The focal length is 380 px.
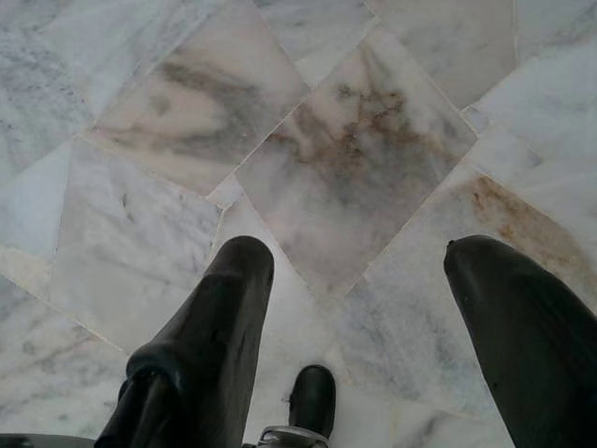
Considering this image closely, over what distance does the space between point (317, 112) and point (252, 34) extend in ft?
0.783

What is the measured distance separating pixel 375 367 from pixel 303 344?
0.124 m

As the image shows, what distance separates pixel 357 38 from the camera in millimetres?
770

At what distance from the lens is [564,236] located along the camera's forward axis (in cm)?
64.4

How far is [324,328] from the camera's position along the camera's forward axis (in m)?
0.651

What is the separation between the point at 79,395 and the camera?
2.211 ft

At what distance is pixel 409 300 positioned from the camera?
25.41 inches

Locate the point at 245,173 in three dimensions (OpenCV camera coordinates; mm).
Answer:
(-102, -97, 730)

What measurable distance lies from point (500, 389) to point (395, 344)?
59.1cm

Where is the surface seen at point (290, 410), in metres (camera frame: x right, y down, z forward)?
(-0.013, 0.300, 0.613)

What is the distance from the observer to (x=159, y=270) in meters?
0.706

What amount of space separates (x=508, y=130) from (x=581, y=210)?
7.28 inches

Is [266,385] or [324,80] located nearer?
[266,385]

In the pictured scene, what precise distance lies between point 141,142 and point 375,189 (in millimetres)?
479

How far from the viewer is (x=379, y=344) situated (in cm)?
63.7

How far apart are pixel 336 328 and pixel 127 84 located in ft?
2.192

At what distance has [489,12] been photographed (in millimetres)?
754

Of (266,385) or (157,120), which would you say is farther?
(157,120)

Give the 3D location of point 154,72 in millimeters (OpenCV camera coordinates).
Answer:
(-310, -328, 815)

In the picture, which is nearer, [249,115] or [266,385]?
[266,385]

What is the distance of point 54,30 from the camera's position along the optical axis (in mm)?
883
